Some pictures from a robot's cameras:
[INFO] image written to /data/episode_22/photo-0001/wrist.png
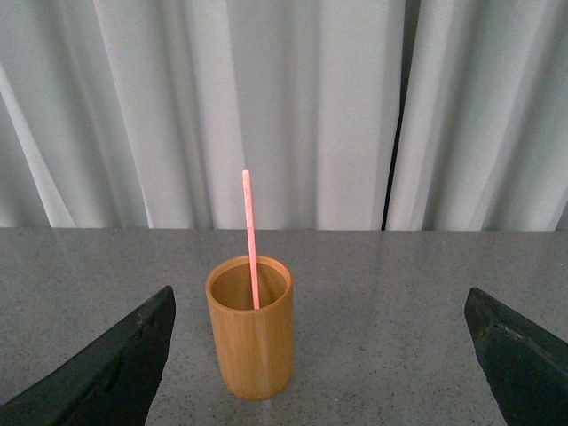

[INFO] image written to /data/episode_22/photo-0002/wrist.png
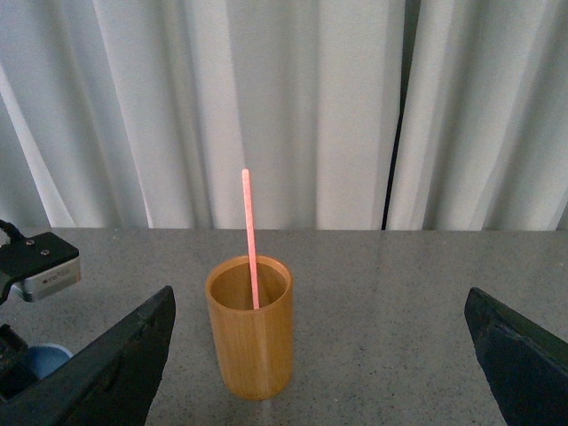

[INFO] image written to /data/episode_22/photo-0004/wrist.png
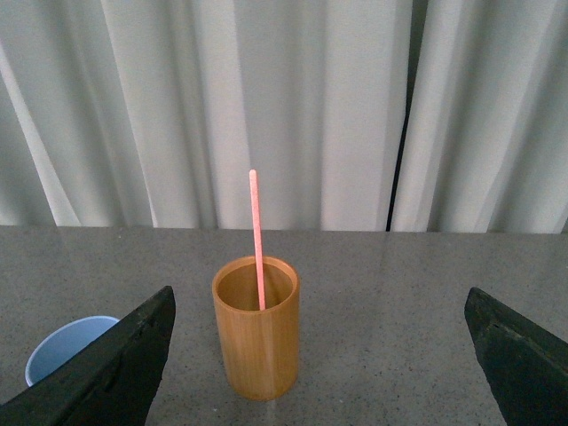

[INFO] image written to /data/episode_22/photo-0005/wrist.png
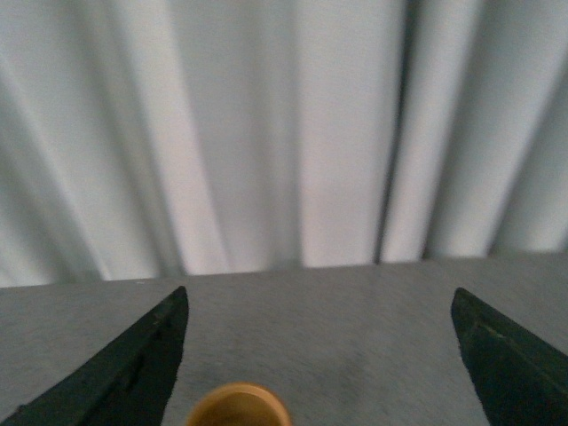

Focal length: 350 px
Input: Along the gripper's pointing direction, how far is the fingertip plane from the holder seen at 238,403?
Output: Still 9.2 cm.
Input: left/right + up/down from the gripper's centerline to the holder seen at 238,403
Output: 4.5 cm left and 19.9 cm down.
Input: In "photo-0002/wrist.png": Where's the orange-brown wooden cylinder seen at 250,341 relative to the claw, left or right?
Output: I'm going with left.
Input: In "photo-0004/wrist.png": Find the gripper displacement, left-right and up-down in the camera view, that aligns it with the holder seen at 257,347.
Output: You'd go 3.2 cm left and 19.1 cm down.
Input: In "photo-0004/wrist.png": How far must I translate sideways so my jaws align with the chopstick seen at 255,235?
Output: Should be 3.7 cm left.
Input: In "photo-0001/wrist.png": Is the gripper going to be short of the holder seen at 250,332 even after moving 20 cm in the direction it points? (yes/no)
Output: No.
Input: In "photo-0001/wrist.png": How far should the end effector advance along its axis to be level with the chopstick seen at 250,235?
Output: Approx. 21.7 cm.
